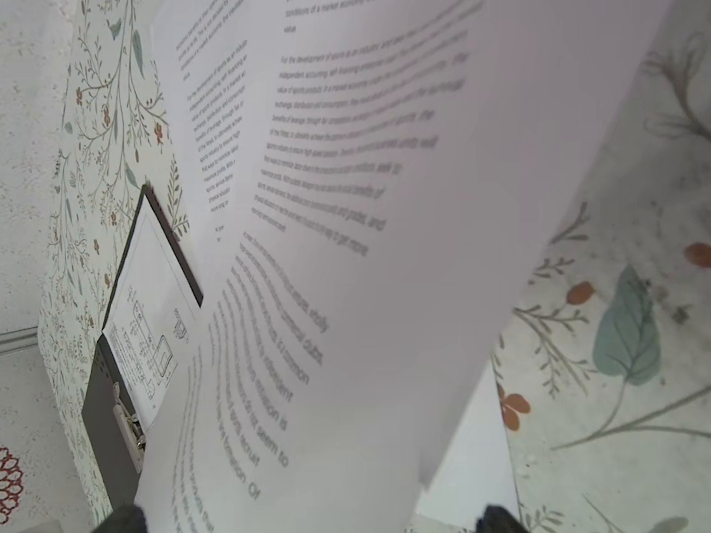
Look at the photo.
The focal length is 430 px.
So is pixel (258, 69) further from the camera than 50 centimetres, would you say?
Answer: No
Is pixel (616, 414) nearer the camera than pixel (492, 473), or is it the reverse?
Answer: pixel (616, 414)
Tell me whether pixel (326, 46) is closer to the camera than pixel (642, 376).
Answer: No
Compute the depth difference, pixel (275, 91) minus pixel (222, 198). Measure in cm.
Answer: -4.6
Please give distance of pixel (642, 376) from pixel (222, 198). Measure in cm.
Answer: 22.5
